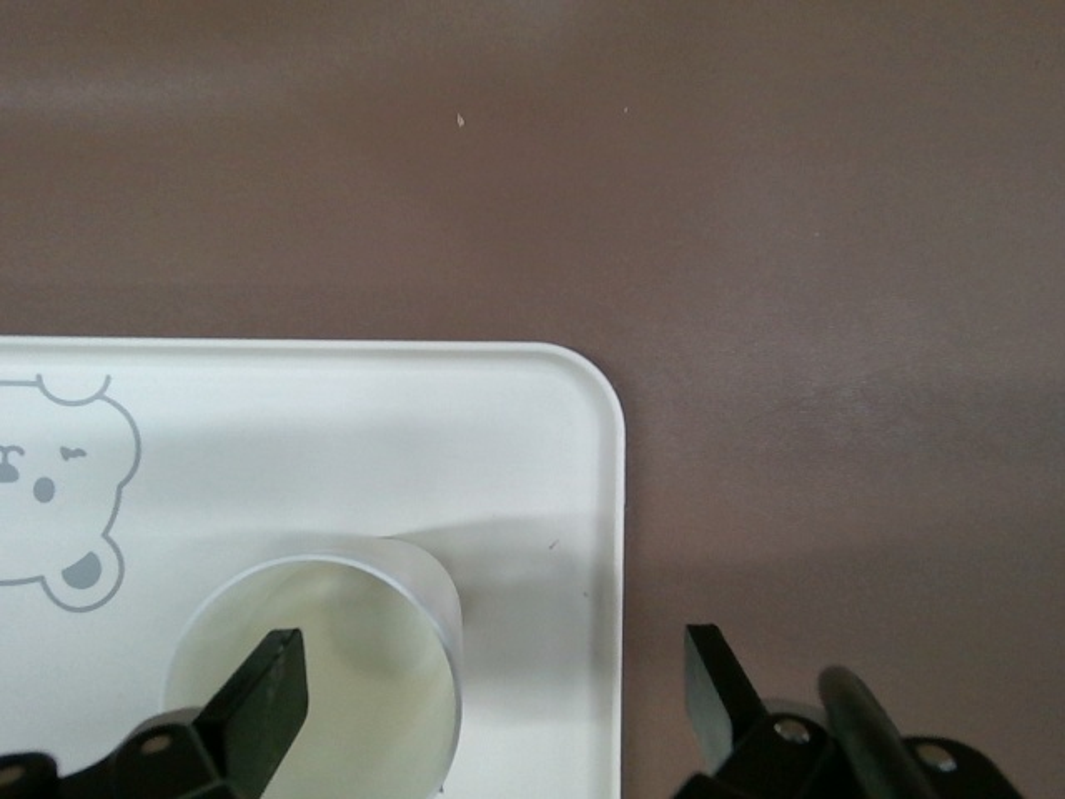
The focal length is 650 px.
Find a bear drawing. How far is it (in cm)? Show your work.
Position in the image: (69, 450)
Edge pixels: (70, 398), (70, 610)
Apparent size = 610 - 398 = 212 px
Physical size ≈ 8.1 cm
Depth = focal length * physical size / apparent size = 650 * 8.1 / 212 = 24.8 cm
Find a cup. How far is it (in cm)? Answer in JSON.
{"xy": [375, 611], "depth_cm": 24.2}
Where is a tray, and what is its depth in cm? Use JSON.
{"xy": [178, 465], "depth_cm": 24.5}
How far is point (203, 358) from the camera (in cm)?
24.6
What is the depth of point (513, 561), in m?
0.242
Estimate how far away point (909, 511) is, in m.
0.246
